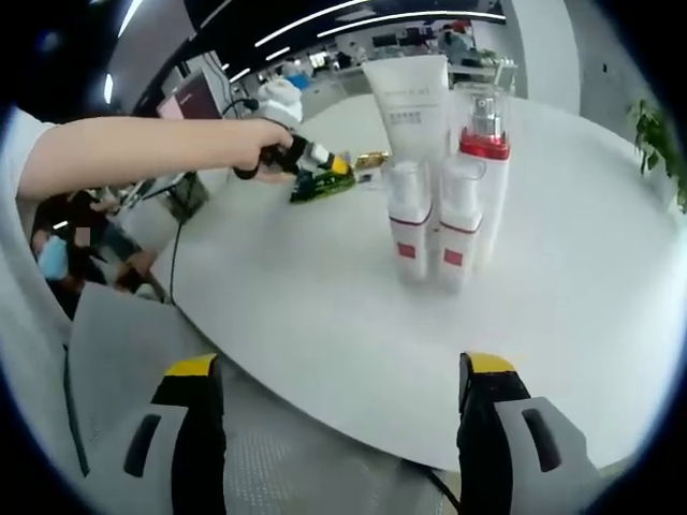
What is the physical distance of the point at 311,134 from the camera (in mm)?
640

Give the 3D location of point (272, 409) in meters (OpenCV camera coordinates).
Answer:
(-0.066, 0.149, 0.180)

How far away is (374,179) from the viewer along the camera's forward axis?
1.155ft

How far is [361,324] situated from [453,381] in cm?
9.8

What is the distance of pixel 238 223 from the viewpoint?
39.9cm

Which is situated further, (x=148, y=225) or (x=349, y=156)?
(x=148, y=225)

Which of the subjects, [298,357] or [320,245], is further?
[320,245]

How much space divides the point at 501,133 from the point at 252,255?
328mm

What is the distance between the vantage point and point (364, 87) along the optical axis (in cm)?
156.2

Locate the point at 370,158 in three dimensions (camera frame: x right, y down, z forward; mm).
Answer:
(60, -193, 409)

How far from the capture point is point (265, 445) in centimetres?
14.9

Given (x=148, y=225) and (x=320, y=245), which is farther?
(x=148, y=225)

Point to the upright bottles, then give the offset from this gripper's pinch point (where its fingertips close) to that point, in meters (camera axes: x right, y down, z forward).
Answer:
[446, 219], offset (0.058, -0.081, 0.009)

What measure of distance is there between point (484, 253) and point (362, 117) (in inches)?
25.17

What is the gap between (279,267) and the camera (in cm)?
28.4

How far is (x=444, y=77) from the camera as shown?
0.104 metres

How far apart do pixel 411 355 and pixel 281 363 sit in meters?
0.120

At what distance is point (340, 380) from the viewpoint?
173 millimetres
